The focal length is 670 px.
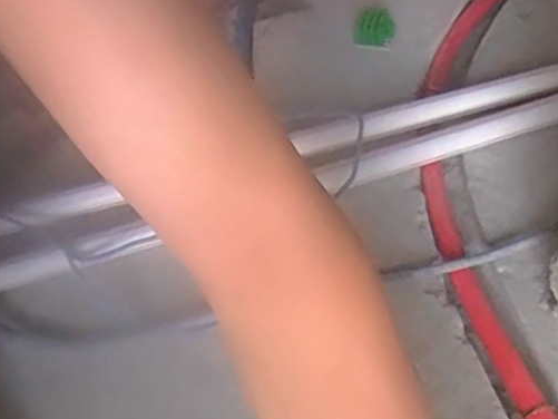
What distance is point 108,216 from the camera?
0.599 metres

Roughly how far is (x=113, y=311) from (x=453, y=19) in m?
0.512

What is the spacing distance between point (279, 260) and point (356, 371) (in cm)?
6.4

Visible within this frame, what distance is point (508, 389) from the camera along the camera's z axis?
18.73 inches

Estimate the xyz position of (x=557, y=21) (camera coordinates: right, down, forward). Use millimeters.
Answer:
(309, -208, 736)

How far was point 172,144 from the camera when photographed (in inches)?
10.91

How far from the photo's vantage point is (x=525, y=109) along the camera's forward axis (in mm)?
642

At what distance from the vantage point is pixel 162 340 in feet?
1.763

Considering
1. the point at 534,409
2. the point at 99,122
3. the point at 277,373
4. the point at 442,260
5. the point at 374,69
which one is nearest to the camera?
the point at 99,122

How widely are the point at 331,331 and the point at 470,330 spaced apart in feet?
0.822

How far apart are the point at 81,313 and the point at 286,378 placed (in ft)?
0.954

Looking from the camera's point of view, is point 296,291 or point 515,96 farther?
point 515,96

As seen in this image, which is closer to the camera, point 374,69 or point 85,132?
point 85,132

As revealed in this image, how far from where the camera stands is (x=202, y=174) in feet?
0.942

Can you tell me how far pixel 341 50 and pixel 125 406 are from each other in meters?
0.455

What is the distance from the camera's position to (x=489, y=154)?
2.036 feet

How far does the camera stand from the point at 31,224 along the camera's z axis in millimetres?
598

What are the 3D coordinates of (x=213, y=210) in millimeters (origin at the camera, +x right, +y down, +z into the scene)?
(-29, 0, 296)

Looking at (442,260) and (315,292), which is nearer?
(315,292)

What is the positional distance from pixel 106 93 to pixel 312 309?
128 mm

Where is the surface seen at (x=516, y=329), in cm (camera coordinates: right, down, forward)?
(18.7, 9.4, 51.2)

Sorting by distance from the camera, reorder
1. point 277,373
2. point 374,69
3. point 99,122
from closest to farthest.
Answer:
point 99,122 → point 277,373 → point 374,69

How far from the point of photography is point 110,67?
261mm
